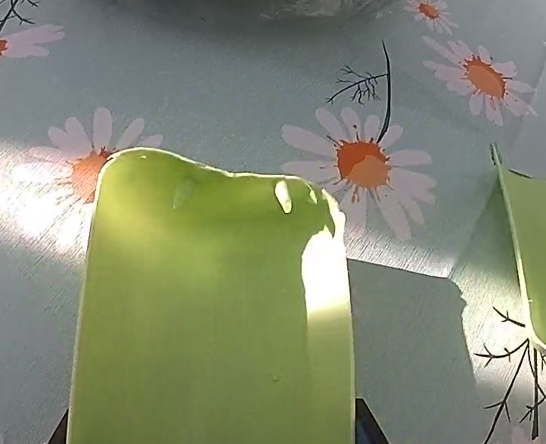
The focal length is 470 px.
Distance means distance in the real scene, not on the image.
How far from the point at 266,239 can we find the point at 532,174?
151 mm

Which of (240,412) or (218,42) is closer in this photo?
(240,412)

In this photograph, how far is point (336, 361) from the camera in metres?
0.114

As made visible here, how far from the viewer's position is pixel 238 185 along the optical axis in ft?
0.394

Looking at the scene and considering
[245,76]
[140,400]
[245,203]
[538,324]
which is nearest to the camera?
[140,400]

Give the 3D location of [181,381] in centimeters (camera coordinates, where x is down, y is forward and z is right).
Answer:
(3.7, 10.2, -2.1)

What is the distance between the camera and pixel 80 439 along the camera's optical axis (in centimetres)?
7.8

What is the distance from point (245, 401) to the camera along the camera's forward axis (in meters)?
0.108

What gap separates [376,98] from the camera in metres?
0.197

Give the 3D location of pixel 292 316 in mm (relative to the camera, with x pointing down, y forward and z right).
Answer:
(24, 117, 5)

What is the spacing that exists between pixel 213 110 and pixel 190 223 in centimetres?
7.8

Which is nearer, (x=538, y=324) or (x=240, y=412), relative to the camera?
(x=240, y=412)

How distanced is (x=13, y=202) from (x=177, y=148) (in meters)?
0.063

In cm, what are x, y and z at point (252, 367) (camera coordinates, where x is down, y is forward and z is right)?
(3.6, 11.1, -0.5)

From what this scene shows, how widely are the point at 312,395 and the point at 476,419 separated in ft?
0.241

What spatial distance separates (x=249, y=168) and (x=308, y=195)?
0.048m

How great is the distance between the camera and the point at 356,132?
0.185 metres

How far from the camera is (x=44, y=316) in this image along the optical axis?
13.2cm

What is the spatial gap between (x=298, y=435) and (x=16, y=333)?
0.303 feet

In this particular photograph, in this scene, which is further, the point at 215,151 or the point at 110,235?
the point at 215,151

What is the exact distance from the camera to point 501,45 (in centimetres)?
24.2

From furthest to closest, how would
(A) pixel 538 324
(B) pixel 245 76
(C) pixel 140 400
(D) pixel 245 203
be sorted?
1. (B) pixel 245 76
2. (A) pixel 538 324
3. (D) pixel 245 203
4. (C) pixel 140 400

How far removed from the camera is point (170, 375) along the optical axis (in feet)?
0.333
